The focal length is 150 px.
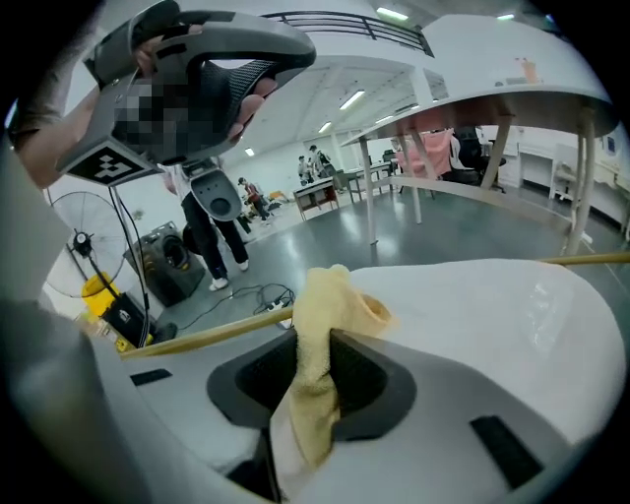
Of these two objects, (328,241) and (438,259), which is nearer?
(438,259)

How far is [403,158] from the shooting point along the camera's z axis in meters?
1.64

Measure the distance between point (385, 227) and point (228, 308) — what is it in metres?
1.45

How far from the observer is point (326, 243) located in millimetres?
1335

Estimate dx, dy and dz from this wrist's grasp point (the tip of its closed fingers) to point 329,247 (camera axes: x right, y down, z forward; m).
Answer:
(0.125, -0.107, 1.153)

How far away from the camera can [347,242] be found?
1.23 metres

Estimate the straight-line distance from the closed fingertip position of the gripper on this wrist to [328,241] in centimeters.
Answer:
126.4

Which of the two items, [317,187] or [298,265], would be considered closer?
[298,265]

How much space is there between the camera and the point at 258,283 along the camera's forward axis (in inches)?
44.65

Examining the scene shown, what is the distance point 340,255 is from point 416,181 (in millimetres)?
708

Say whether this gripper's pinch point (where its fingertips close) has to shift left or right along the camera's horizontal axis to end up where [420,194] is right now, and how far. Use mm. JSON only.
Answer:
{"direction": "right", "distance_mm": 1420}

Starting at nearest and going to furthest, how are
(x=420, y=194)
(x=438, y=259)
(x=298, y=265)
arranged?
(x=438, y=259) → (x=298, y=265) → (x=420, y=194)

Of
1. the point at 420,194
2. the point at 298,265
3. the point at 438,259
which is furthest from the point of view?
the point at 420,194

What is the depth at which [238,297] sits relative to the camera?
104.7 cm

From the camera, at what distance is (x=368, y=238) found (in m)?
1.17

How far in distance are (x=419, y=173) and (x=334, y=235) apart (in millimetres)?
1355

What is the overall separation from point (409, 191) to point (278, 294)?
2243 millimetres

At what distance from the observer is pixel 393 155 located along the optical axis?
12.953 feet

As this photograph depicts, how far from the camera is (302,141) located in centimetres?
480.9

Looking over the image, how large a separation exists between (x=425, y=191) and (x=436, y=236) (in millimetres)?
1268

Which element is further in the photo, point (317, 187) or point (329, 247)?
point (317, 187)

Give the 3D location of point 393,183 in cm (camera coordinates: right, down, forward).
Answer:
(52.2, -47.4, 86.5)

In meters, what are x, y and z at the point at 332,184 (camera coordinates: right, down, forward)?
(0.239, -0.999, 1.986)

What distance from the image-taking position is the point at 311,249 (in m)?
1.33

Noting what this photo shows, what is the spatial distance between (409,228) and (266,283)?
1240 millimetres

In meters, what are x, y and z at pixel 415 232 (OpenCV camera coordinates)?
(0.781, -0.164, 1.007)
